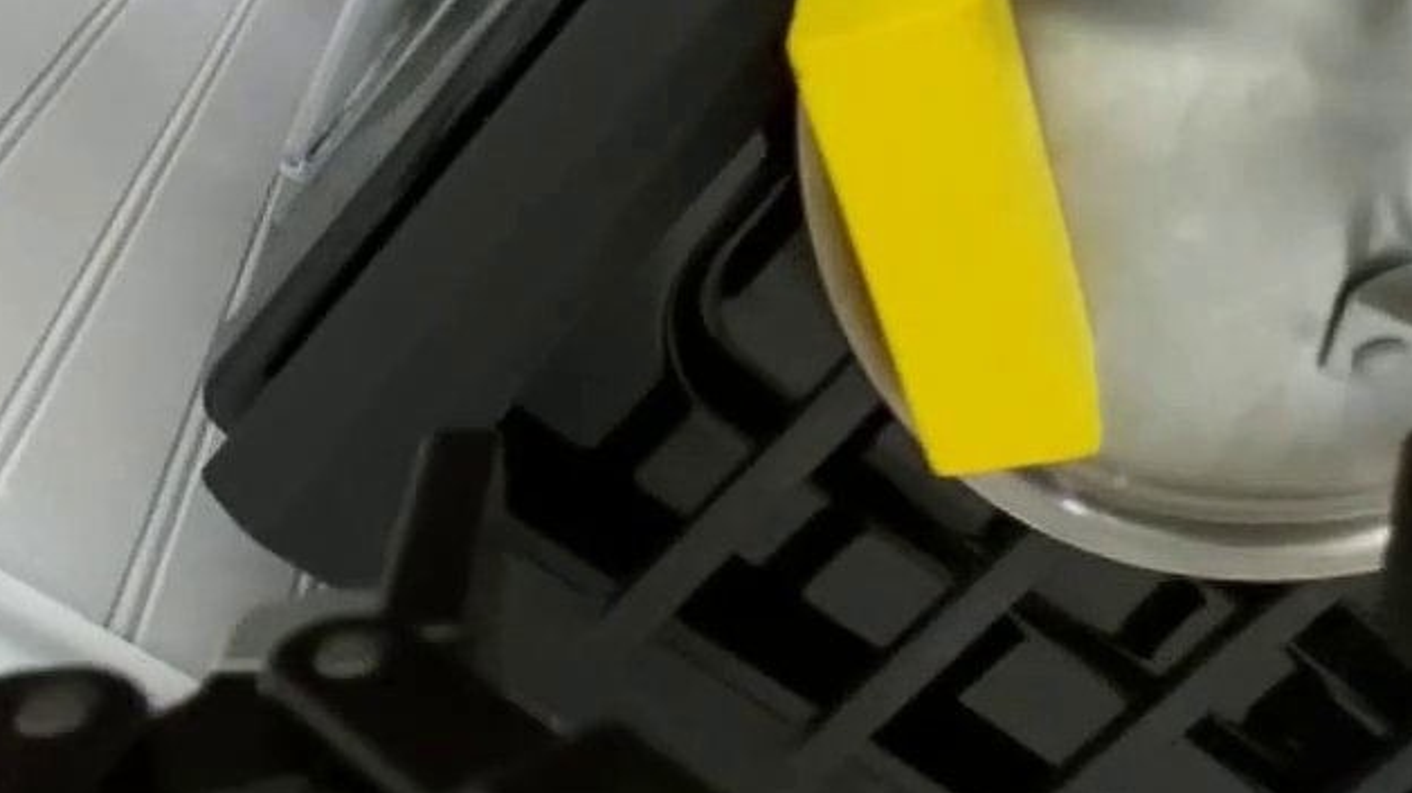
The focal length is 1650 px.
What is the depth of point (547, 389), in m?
0.31
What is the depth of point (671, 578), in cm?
30.0
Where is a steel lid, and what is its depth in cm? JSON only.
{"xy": [1219, 81], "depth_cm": 25.6}
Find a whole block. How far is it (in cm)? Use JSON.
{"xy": [949, 205], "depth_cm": 23.0}
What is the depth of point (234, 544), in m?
0.43
